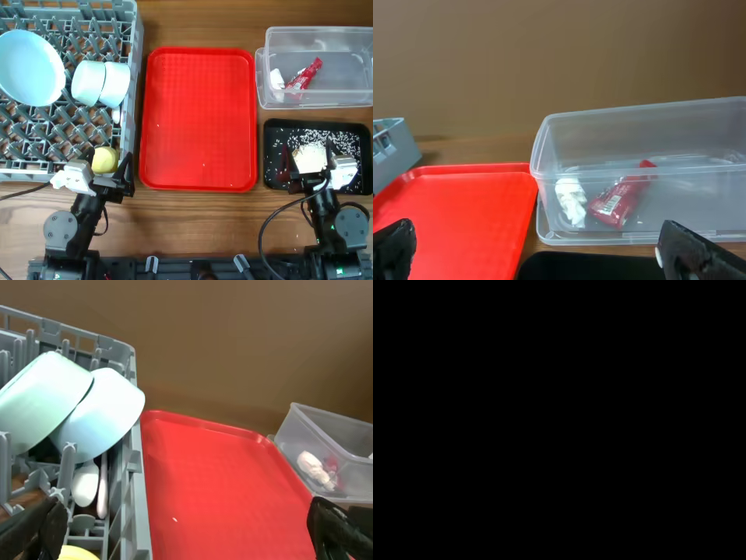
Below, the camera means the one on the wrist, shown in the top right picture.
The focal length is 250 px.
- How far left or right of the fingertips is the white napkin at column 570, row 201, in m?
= 0.038 right
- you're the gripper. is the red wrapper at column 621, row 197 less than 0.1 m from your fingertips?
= nope
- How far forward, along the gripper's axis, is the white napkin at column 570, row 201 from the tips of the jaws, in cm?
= 17.1
